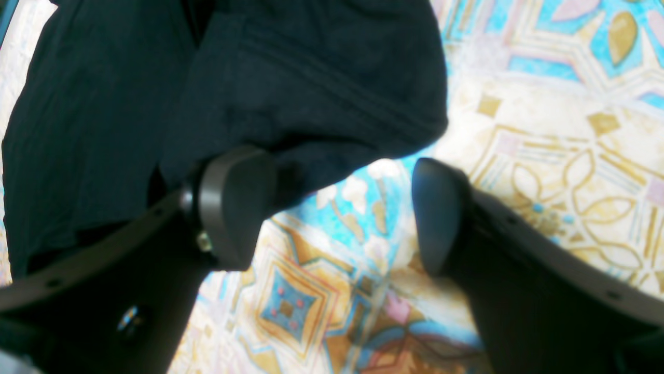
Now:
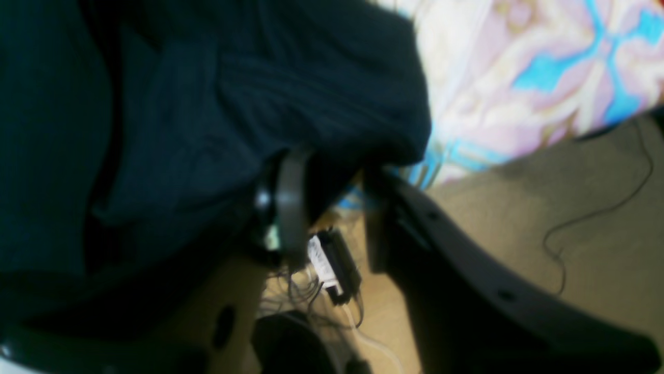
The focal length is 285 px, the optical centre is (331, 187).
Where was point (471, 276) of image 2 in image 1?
on the gripper
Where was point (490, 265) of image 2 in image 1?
on the gripper
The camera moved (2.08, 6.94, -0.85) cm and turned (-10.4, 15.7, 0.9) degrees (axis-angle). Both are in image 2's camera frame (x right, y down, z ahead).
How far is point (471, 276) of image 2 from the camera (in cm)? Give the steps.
Match in image 1: it moves with the camera, so can't triangulate
Depth: about 5.9 cm
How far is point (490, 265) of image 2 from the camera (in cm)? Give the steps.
Match in image 1: it moves with the camera, so can't triangulate
Depth: about 6.3 cm
